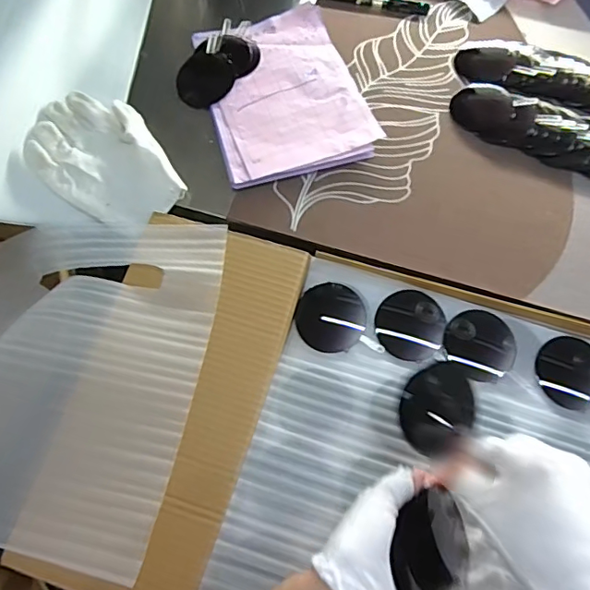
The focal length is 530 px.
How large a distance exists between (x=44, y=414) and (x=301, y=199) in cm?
30.1

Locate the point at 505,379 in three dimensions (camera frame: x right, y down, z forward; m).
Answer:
(0.187, 0.074, 0.472)

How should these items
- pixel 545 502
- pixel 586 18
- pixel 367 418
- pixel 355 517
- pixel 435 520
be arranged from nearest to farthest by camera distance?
pixel 545 502 < pixel 355 517 < pixel 435 520 < pixel 367 418 < pixel 586 18

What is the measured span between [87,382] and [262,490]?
0.172 m

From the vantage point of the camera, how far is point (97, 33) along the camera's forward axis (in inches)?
22.42

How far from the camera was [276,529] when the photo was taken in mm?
437

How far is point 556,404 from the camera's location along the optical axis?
0.468 m

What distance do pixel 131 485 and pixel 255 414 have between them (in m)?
0.110

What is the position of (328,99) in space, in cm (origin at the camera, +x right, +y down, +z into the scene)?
(3.5, -21.0, 55.0)

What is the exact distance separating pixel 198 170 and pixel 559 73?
40.6 cm

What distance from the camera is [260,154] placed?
52.7 cm

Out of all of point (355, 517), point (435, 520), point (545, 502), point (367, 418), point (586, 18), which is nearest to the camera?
point (545, 502)

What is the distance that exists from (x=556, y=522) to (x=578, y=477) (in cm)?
3.5

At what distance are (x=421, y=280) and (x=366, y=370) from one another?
10.1 cm

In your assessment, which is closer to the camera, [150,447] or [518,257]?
[150,447]

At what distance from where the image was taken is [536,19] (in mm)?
614

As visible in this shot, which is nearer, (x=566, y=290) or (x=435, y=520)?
(x=435, y=520)

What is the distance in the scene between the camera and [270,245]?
1.613 feet

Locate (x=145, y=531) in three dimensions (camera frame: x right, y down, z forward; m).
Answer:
(-0.115, 0.180, 0.416)

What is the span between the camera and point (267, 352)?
18.15 inches

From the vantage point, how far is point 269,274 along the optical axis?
47.9 centimetres

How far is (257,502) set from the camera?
446mm

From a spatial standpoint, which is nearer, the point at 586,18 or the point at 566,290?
the point at 566,290
